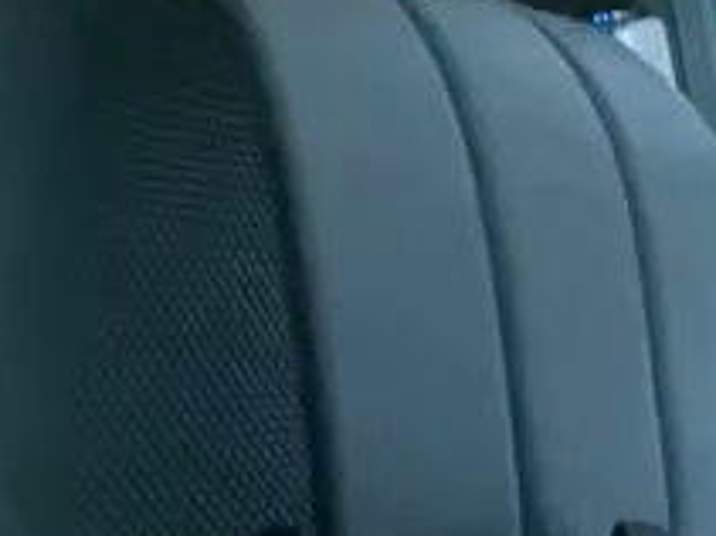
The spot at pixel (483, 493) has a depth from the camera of 10.9 centimetres.
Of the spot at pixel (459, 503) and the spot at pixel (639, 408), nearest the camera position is the spot at pixel (459, 503).
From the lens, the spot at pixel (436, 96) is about 11.7 centimetres away.
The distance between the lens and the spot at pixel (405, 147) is 11.2 centimetres.
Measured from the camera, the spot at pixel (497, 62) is 12.5 centimetres away.
